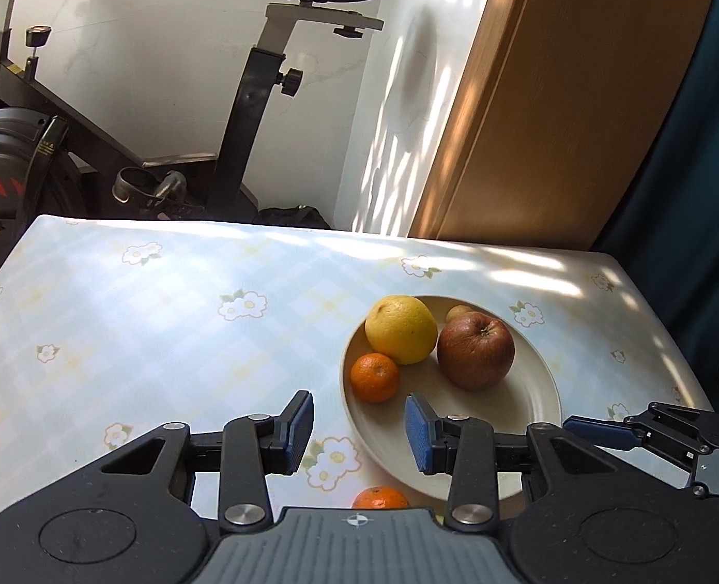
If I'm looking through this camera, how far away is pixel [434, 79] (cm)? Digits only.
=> 50
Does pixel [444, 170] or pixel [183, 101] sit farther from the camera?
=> pixel [183, 101]
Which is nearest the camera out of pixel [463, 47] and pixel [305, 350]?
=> pixel [305, 350]
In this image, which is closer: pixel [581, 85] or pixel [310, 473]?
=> pixel [310, 473]
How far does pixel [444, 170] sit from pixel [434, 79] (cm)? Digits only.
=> 16
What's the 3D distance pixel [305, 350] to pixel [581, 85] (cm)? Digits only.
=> 44
